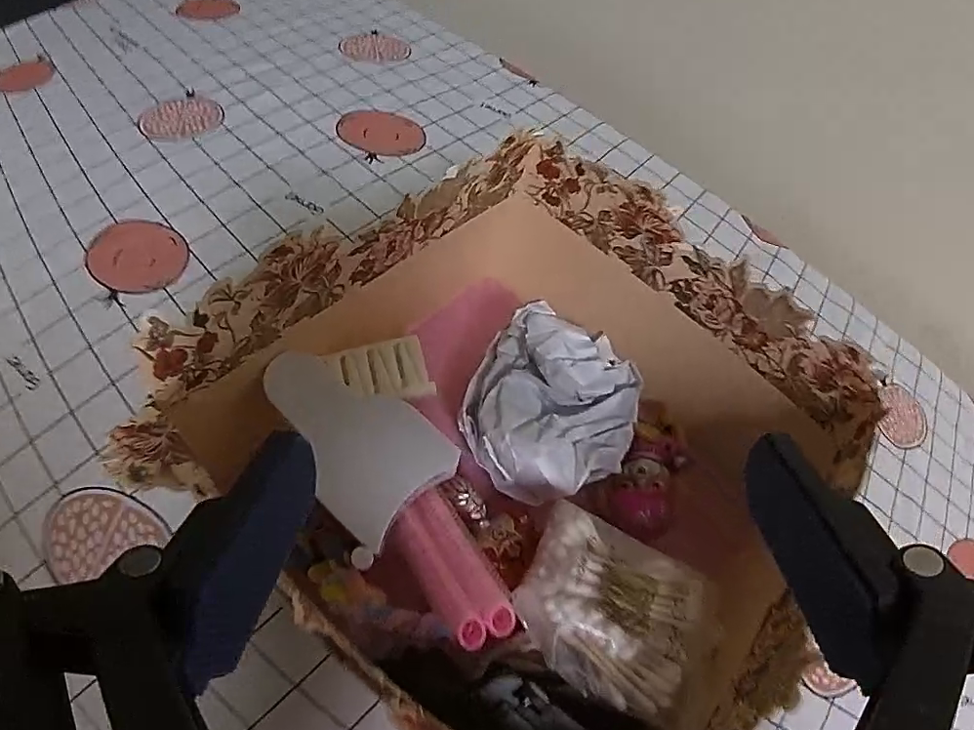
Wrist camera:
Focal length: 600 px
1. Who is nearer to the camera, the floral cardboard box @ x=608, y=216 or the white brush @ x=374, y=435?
the white brush
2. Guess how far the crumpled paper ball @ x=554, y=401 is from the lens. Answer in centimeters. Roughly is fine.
28 centimeters
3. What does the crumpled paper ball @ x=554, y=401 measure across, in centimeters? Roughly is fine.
8 centimeters
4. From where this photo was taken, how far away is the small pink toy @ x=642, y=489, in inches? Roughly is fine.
11 inches
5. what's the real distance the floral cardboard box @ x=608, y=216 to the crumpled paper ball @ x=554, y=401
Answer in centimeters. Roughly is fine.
10 centimeters
